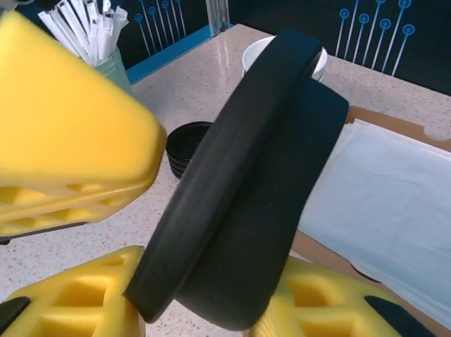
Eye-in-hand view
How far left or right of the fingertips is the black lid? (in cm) 1.1 centimetres right
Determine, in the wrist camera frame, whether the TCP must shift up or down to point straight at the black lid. Up
